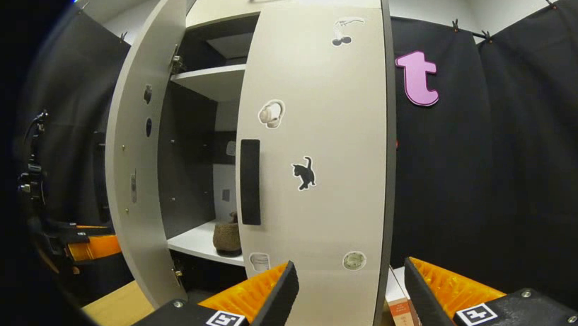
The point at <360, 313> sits 358 mm from the camera.
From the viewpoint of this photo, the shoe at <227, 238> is 442 mm away.
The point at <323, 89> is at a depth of 374 mm.
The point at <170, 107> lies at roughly 517 mm from the camera.
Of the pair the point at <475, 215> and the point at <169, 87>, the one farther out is the point at <475, 215>.
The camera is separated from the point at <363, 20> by 364 mm.
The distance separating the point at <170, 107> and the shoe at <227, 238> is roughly 386 mm.
